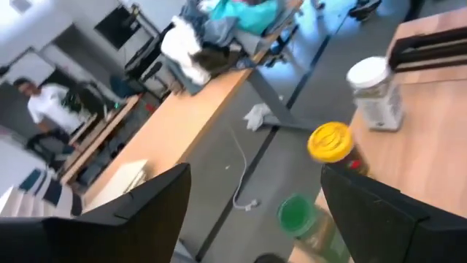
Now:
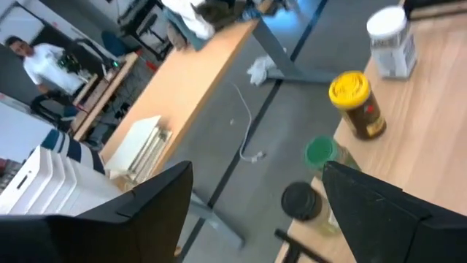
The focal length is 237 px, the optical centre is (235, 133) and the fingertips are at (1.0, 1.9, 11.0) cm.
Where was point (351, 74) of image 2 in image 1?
[332, 125]
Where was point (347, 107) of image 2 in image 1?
[327, 161]
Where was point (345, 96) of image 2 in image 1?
[324, 148]
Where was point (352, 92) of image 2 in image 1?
[332, 145]
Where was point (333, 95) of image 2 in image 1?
[312, 147]
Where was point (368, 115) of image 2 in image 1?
[353, 169]
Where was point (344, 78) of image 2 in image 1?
[323, 130]
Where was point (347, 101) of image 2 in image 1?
[327, 154]
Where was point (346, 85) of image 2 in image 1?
[325, 137]
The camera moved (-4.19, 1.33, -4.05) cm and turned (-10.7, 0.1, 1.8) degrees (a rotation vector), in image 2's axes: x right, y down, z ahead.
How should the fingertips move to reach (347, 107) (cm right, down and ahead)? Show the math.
Match in image 1: (327, 161)
Lens distortion: small
Corrected for the turn = (327, 161) rotated by (10.7, -0.1, -1.8) degrees = (326, 114)
Shift in x = 326 - 347 = -21 px
Pixels from centre = 326 - 235 = 91 px
Depth = (focal length * move right - pixels from centre * move ahead) / shift = (237 * (-4.19) - 91 * (-4.05)) / (-21) = (-993.03 - (-368.55)) / (-21) = -624.48 / (-21) = 29.7 cm
Right of the camera: about 14.2 cm
Down from the camera: about -3.3 cm
Offset = (right, down, depth) - fingertips = (14.2, -3.3, 29.7) - (1.0, 1.9, 11.0) = (13.2, -5.2, 18.7) cm
Between the fingers? no
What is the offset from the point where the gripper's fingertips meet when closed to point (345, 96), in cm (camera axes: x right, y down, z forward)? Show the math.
Match in image 1: (324, 148)
Lens distortion: small
Corrected for the turn = (324, 148) rotated by (10.7, -0.1, -1.8) degrees = (324, 101)
Shift in x = 324 - 345 = -21 px
Pixels from centre = 324 - 235 = 89 px
Depth = (focal length * move right - pixels from centre * move ahead) / shift = (237 * (-4.19) - 89 * (-4.05)) / (-21) = (-993.03 - (-360.45)) / (-21) = -632.58 / (-21) = 30.1 cm
Right of the camera: about 14.1 cm
Down from the camera: about -4.8 cm
Offset = (right, down, depth) - fingertips = (14.1, -4.8, 30.1) - (1.0, 1.9, 11.0) = (13.1, -6.7, 19.1) cm
Between the fingers? no
